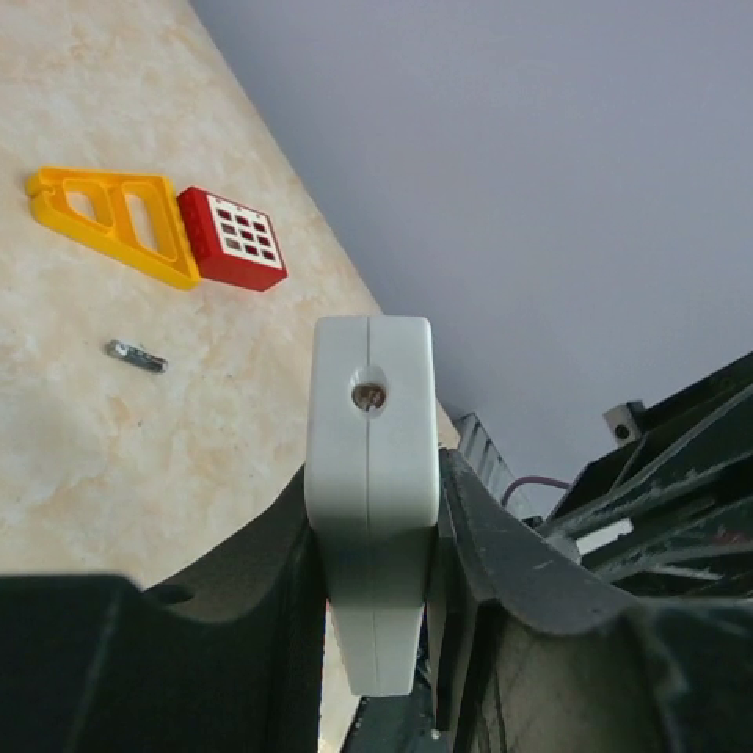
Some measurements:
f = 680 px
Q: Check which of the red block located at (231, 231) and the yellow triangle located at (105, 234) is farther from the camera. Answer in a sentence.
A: Looking at the red block located at (231, 231) and the yellow triangle located at (105, 234), the one further back is the red block.
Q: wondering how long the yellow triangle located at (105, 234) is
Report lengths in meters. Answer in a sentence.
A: At its longest, the yellow triangle located at (105, 234) measures roughly 0.115 meters.
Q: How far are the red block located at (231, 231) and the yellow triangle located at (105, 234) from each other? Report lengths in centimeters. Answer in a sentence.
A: The Euclidean distance from the red block located at (231, 231) to the yellow triangle located at (105, 234) measures 11.8 centimeters.
